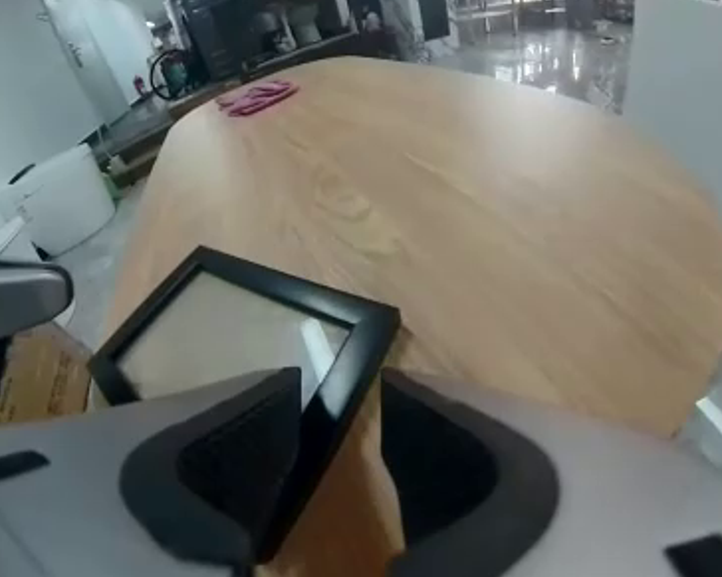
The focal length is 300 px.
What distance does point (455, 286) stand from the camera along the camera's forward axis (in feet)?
0.488

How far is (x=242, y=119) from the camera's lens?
1.419ft

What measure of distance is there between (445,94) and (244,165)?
0.860 feet

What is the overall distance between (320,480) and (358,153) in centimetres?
25.1

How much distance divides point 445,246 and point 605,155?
0.164 meters

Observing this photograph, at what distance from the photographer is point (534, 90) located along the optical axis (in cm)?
28.0

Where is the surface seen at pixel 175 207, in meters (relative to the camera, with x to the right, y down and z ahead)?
(-0.199, -0.081, 0.276)

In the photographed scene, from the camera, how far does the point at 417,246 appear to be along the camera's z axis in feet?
0.562

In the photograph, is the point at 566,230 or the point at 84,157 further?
the point at 84,157

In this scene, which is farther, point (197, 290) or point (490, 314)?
point (197, 290)

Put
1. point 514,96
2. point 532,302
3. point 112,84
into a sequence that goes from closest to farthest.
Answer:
point 532,302 → point 514,96 → point 112,84

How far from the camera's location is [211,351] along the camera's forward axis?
0.491 ft

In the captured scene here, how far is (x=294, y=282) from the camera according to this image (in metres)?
0.163

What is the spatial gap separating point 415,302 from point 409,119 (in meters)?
0.233

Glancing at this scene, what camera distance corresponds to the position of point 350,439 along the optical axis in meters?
0.119

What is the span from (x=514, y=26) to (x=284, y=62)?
2.555m

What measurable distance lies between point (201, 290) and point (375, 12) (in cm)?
296.2

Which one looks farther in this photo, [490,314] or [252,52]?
[252,52]

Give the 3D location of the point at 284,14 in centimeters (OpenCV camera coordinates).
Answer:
(-51.5, -189.0, 149.9)

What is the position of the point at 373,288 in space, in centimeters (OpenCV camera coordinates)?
(0.7, 0.0, 15.9)

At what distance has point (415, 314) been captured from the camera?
0.144 m

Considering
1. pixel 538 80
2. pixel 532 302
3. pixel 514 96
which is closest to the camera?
pixel 532 302

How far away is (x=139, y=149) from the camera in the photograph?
1.746 metres
